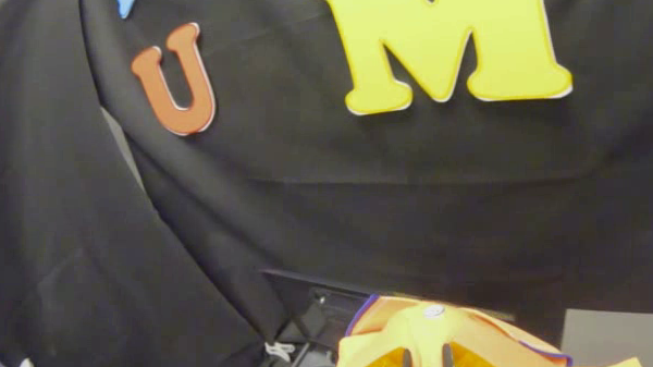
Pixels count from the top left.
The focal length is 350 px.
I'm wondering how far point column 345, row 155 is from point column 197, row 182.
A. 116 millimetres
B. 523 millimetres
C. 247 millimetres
B. 523 millimetres
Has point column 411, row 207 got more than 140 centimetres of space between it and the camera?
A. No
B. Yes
A. No
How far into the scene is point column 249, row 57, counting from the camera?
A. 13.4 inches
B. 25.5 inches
B. 25.5 inches
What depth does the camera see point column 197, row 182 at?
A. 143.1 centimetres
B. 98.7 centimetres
B. 98.7 centimetres
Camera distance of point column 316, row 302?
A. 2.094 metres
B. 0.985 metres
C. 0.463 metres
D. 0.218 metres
C. 0.463 metres
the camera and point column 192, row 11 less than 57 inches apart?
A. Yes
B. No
A. Yes
